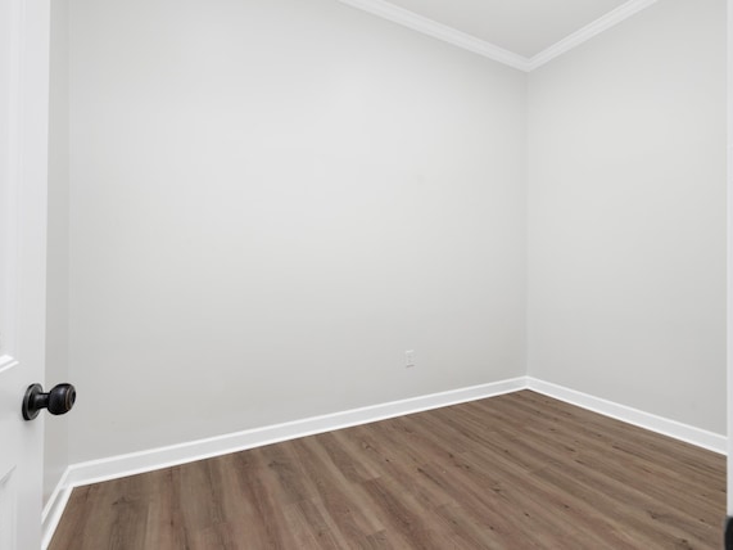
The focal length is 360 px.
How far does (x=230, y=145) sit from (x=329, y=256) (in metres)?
0.92

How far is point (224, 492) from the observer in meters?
1.80

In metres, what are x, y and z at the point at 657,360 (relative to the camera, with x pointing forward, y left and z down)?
(2.53, -2.04, 0.60)

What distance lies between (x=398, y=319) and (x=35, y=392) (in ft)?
7.52

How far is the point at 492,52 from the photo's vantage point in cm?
317

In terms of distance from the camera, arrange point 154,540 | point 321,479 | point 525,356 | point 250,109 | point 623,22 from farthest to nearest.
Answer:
1. point 525,356
2. point 623,22
3. point 250,109
4. point 321,479
5. point 154,540

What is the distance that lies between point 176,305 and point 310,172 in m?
1.17

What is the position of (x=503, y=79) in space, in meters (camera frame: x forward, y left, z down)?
(3.29, -1.25, -1.78)

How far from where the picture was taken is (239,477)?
1.93 meters

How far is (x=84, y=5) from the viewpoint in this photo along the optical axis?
1.86 metres

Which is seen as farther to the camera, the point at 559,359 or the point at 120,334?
the point at 559,359

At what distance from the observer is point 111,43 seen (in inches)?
75.5

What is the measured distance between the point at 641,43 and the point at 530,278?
1.91 meters

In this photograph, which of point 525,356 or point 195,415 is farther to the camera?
point 525,356

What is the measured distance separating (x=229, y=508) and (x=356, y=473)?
25.5 inches

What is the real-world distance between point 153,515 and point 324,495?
2.51 feet

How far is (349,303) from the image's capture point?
259 cm

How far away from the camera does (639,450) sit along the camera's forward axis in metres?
2.24

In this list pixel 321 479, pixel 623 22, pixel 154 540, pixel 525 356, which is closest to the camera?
pixel 154 540

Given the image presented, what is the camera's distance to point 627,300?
2.69 metres

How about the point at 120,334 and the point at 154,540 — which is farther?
the point at 120,334

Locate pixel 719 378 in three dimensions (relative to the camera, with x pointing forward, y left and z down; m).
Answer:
(2.24, -2.17, 0.64)

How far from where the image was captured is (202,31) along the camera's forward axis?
2.12 meters
